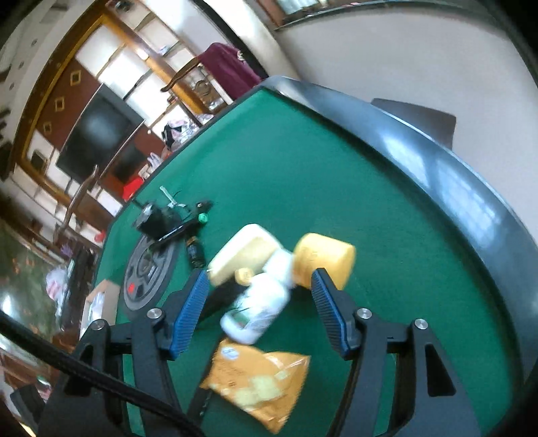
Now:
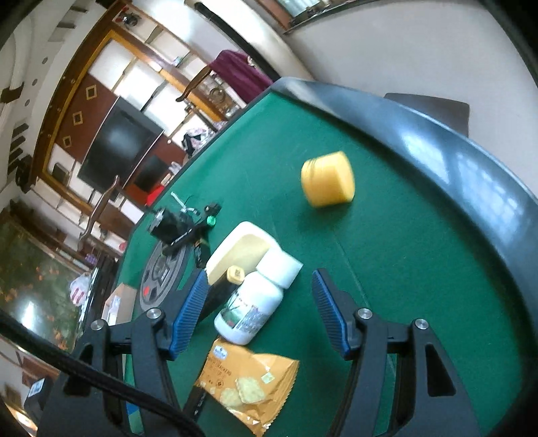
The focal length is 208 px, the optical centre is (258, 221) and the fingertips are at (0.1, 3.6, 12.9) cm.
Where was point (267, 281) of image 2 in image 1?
[275, 283]
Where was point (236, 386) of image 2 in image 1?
[250, 385]
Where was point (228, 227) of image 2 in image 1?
[222, 225]
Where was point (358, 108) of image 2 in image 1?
[345, 111]
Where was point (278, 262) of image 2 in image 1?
[285, 263]
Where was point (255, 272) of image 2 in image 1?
[263, 274]
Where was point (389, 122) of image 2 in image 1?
[374, 126]
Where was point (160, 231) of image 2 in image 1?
[148, 227]
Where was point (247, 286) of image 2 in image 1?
[256, 287]
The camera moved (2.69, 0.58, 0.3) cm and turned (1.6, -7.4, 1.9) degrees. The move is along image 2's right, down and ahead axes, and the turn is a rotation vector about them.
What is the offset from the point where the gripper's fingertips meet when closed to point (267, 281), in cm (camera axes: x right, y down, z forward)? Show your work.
Match in image 1: (275, 283)
Lens distortion: small
With the camera's turn undone = (275, 283) rotated by (-1.6, 7.4, -1.9) degrees = (305, 290)
Disparity in x = 305 − 267 = 38 px
Pixels from centre = 305 − 258 = 47 px
Depth = (focal length × move right − pixels from centre × move ahead) ÷ disparity = (208 × 2.69 − 47 × 0.3) ÷ 38 = (559.52 − 14.1) ÷ 38 = 545.42 ÷ 38 = 14.4 cm
Right of the camera = (x − centre x) × depth ÷ focal length = (267 − 258) × 14.4 ÷ 208 = 0.6 cm
Down from the camera = (y − centre y) × depth ÷ focal length = (281 − 221) × 14.4 ÷ 208 = 4.2 cm
Offset = (right, down, depth) − fingertips = (0.6, 4.2, 14.4) − (0.1, 3.6, 12.9) = (0.5, 0.6, 1.5) cm
Between the fingers? maybe
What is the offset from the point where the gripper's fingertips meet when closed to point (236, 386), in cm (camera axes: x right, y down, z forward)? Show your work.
Match in image 1: (250, 385)
Lens distortion: too large to triangulate
Depth ≈ 10.2 cm
Right of the camera ≈ -1.4 cm
Down from the camera ≈ 10.6 cm
Offset = (right, down, depth) − fingertips = (-1.4, 10.6, 10.2) − (0.1, 3.6, 12.9) = (-1.5, 7.0, -2.7) cm
Between the fingers? no
